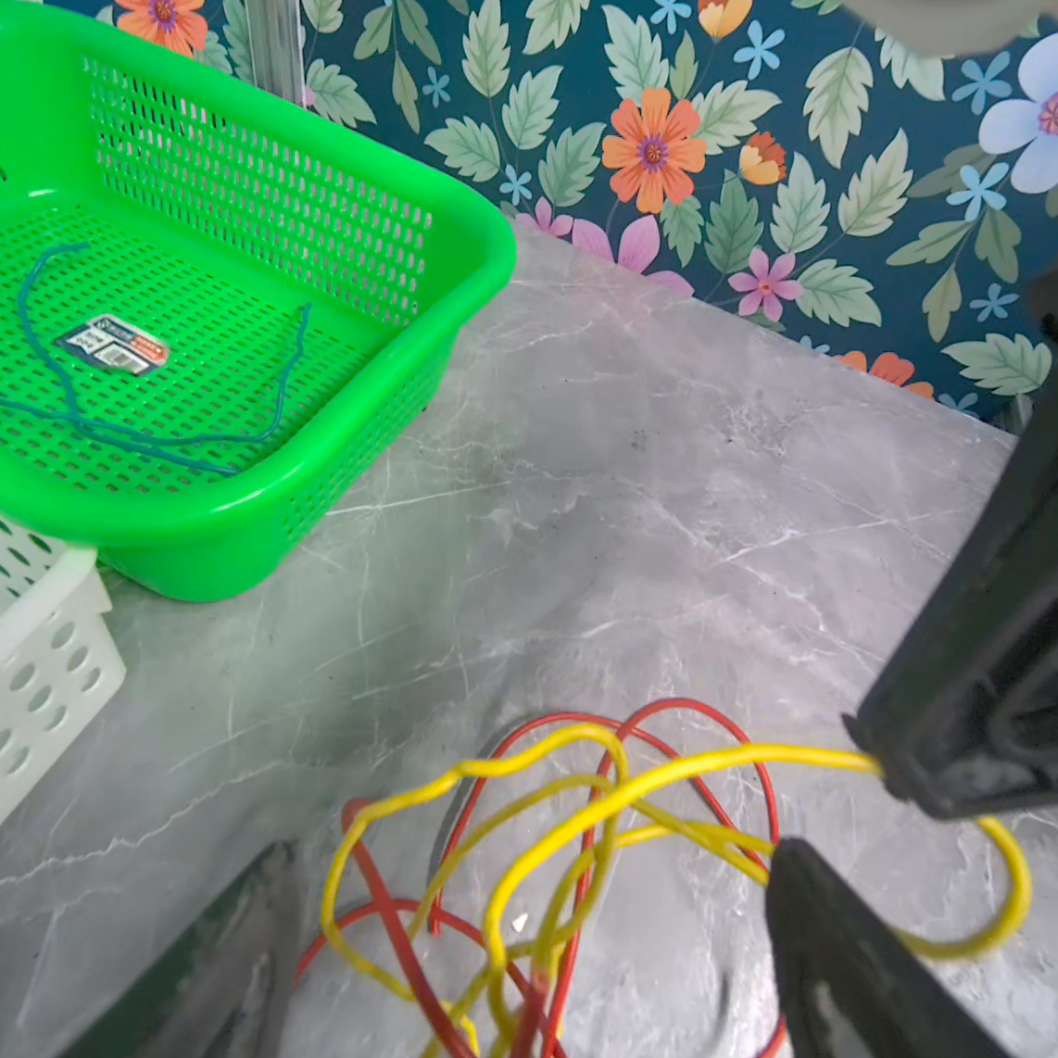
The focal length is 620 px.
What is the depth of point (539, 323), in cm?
46.6
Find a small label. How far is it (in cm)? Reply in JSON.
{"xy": [106, 343], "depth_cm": 35.3}
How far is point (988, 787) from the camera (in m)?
0.09
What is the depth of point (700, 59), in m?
0.49
